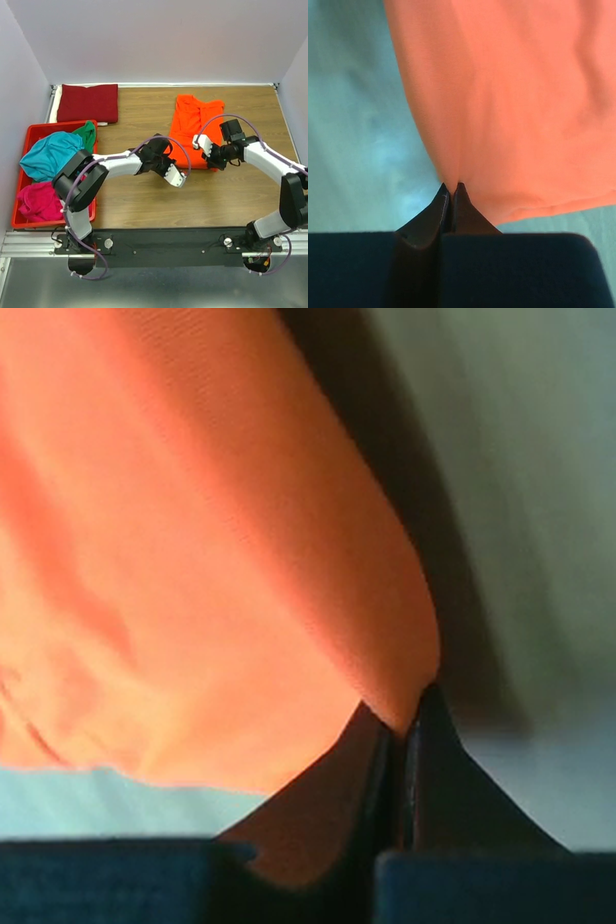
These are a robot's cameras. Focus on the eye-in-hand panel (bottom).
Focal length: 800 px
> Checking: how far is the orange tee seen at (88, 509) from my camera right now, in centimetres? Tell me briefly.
Looking through the camera, the orange tee seen at (88, 509) is about 20.2 cm away.
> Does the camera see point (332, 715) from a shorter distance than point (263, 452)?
No
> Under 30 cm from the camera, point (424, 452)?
Yes
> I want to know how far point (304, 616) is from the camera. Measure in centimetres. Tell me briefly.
The estimated depth of point (304, 616) from the camera is 13.8 cm.
